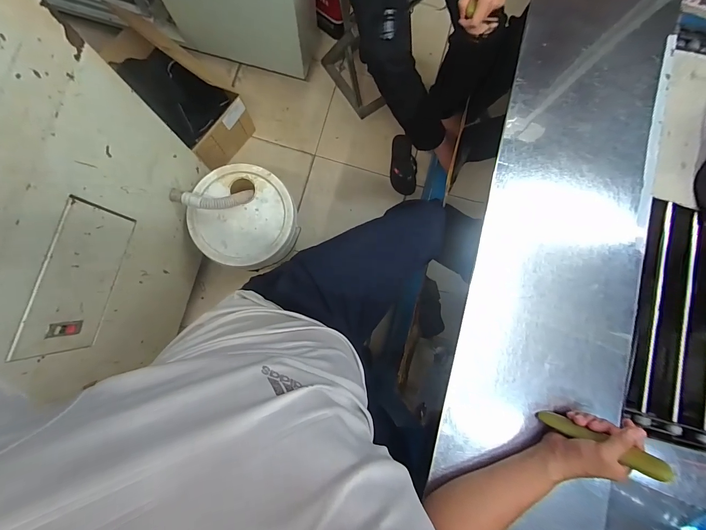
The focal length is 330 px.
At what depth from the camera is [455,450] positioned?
538mm

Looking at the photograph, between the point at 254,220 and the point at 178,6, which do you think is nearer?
the point at 254,220

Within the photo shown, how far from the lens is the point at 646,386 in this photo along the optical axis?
25.03 inches

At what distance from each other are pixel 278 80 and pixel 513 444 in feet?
4.71

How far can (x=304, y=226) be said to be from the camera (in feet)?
4.38

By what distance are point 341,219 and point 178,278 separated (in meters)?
0.62

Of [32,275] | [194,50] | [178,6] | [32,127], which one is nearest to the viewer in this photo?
[32,127]

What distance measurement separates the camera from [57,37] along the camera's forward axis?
48.8cm

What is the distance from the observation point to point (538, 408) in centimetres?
56.4

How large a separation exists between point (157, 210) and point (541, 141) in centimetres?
87.1

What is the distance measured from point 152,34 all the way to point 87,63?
631mm

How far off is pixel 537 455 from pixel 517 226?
0.37 m

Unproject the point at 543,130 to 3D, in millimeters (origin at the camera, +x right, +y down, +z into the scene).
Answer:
(343, -242, 600)

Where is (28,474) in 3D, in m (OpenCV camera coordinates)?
(-0.140, 0.090, 0.144)

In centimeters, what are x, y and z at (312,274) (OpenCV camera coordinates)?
(-7.2, 1.6, 59.2)

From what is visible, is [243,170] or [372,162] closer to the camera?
[243,170]

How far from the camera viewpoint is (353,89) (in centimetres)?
132.2

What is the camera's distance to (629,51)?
0.63 metres

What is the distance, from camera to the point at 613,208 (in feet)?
2.00

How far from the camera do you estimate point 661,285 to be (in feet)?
2.16

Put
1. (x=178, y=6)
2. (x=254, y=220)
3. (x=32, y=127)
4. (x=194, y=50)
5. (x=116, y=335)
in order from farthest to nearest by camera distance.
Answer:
(x=194, y=50) → (x=178, y=6) → (x=254, y=220) → (x=116, y=335) → (x=32, y=127)

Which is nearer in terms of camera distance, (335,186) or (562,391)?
(562,391)

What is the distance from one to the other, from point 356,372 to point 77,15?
1437 mm
